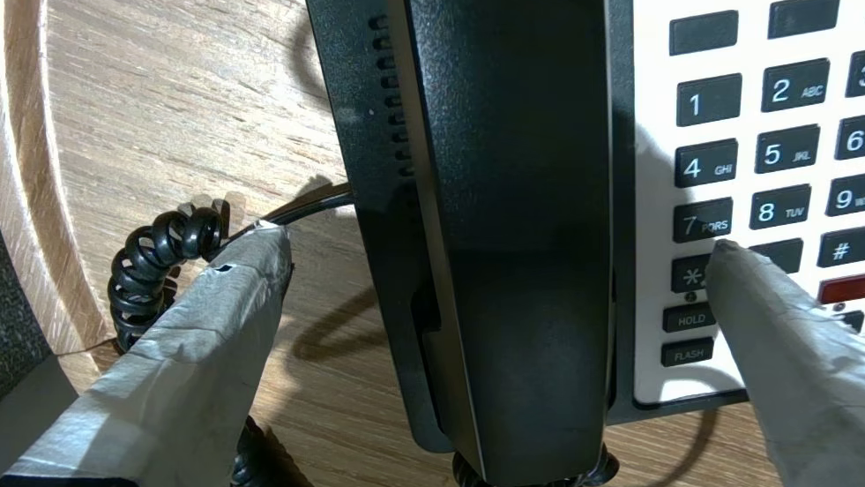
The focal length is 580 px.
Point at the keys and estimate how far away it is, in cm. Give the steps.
Position in the image: (788, 146)
Edges: (756, 154), (817, 144)
Span in the image = √((817 - 756)² + (154 - 144)²) = 62 px
True span ≈ 1.5 cm
Depth = focal length · true span / span in the image = 580 · 1.5 / 62 = 14.0 cm
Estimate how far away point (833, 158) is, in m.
0.140
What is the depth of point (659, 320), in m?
0.158
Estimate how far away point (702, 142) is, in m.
0.136
